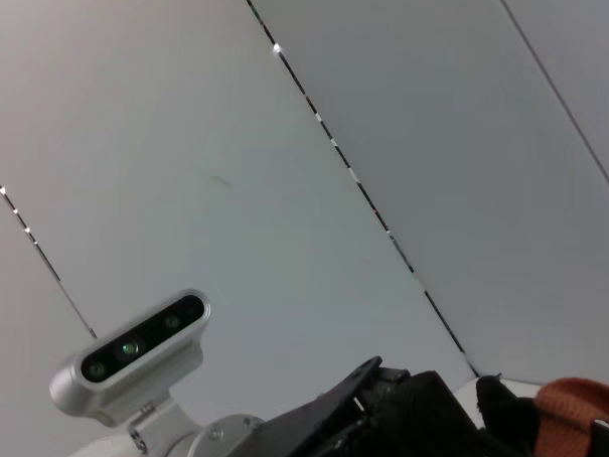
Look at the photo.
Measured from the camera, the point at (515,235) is 62.5 cm away.
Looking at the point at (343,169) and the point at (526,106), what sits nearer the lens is the point at (526,106).
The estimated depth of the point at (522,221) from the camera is 60.5 cm.
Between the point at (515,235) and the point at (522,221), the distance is 2.4 cm.
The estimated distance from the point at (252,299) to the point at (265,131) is 23.2 cm.
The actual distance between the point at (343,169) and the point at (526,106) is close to 36.8 cm.
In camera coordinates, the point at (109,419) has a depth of 34.4 cm.
